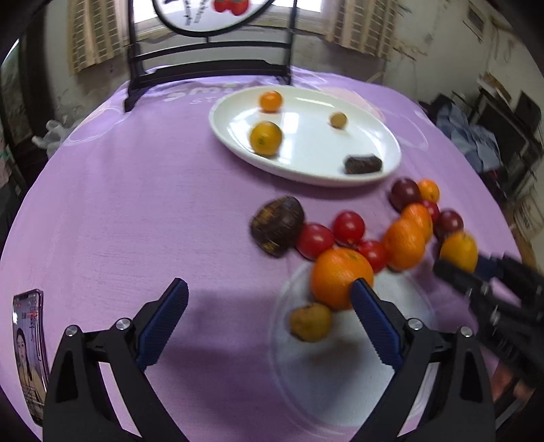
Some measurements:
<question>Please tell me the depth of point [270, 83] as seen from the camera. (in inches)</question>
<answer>It's about 15.1 inches away.</answer>
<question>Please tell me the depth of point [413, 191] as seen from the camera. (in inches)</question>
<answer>It's about 7.3 inches away.</answer>
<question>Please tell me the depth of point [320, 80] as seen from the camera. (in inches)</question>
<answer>It's about 16.7 inches away.</answer>
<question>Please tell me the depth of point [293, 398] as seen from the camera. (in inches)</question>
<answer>It's about 4.0 inches away.</answer>
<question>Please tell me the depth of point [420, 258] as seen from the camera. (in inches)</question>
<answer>It's about 5.5 inches away.</answer>
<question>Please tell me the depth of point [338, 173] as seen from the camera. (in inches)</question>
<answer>It's about 8.7 inches away.</answer>
